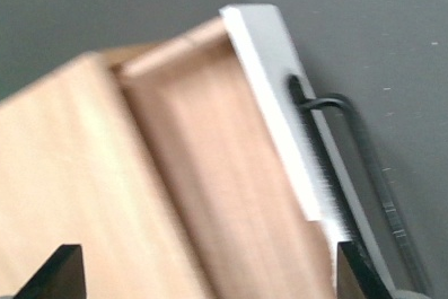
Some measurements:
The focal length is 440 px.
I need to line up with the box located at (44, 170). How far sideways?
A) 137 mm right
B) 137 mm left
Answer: B
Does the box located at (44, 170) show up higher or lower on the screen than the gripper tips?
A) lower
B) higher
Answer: B
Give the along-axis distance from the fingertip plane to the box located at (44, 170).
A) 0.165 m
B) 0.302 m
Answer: A
